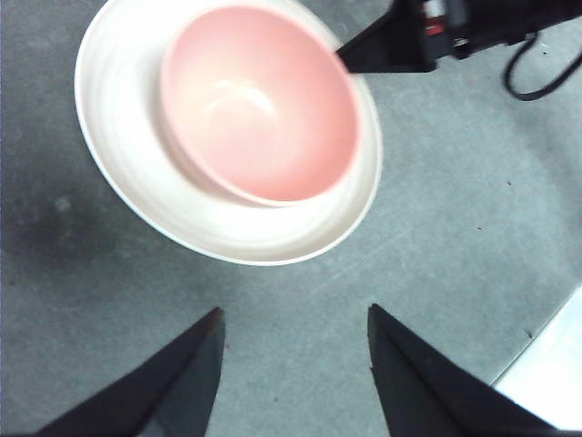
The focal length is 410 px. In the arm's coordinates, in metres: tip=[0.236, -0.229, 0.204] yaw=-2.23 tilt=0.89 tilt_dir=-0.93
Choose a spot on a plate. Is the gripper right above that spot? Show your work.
Plate: at (128, 36)
Going straight down, the gripper lands at: (213, 386)
Offset right in the image ~ -0.089 m
Offset up in the image ~ 0.213 m
Image right, in the arm's axes = (cos(yaw), sin(yaw)) = (cos(-2.23), sin(-2.23)) = (-0.612, -0.790)
Image up, in the arm's axes = (-sin(yaw), cos(yaw)) = (0.790, -0.612)
Move = offset right * image right + offset up * image up = -0.089 * (-0.612, -0.790) + 0.213 * (0.790, -0.612) = (0.223, -0.060) m
Target = tip + move = (0.236, -0.229) + (0.223, -0.060) = (0.459, -0.289) m
Distance to move = sqrt(0.223**2 + (-0.060)**2) = 0.231 m
Lined up (within 0.02 m)? 0.231 >= 0.02, so no
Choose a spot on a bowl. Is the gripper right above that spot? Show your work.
Bowl: at (259, 106)
Going straight down, the gripper lands at: (213, 386)
Offset right in the image ~ 0.010 m
Offset up in the image ~ 0.201 m
Image right, in the arm's axes = (cos(yaw), sin(yaw)) = (cos(-2.23), sin(-2.23)) = (-0.612, -0.790)
Image up, in the arm's axes = (-sin(yaw), cos(yaw)) = (0.790, -0.612)
Move = offset right * image right + offset up * image up = 0.010 * (-0.612, -0.790) + 0.201 * (0.790, -0.612) = (0.153, -0.131) m
Target = tip + move = (0.236, -0.229) + (0.153, -0.131) = (0.389, -0.360) m
Distance to move = sqrt(0.153**2 + (-0.131)**2) = 0.201 m
Lined up (within 0.02 m)? 0.201 >= 0.02, so no
